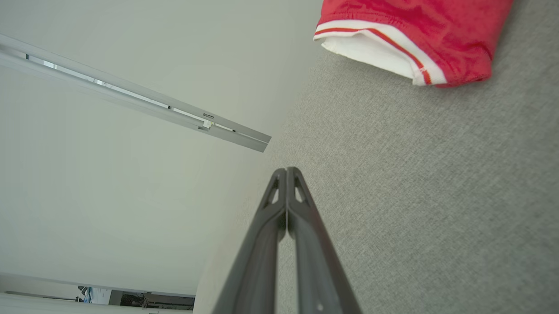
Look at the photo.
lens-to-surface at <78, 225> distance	84.8 cm
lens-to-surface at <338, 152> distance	23.0 cm
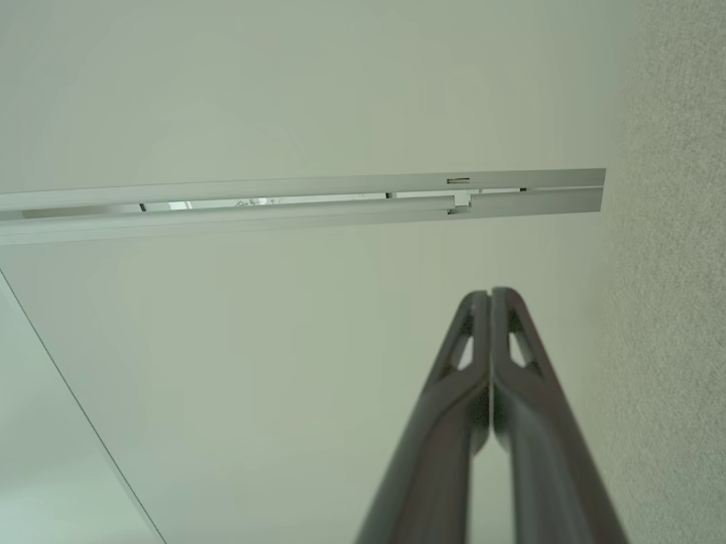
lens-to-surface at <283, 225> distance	81.0 cm
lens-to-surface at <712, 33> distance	19.6 cm
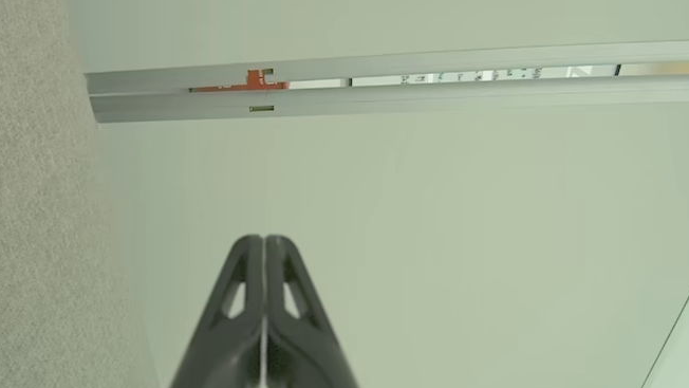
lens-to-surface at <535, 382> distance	113.0 cm
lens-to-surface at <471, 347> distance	105.5 cm
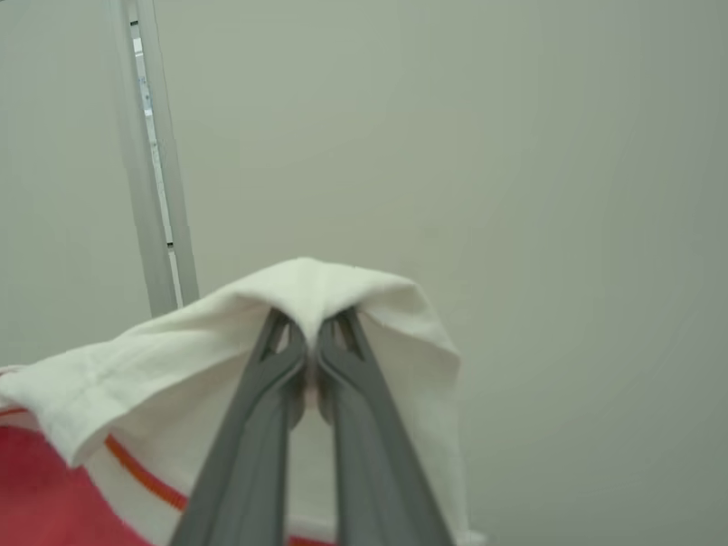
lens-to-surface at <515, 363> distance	64.6 cm
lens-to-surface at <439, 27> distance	59.5 cm
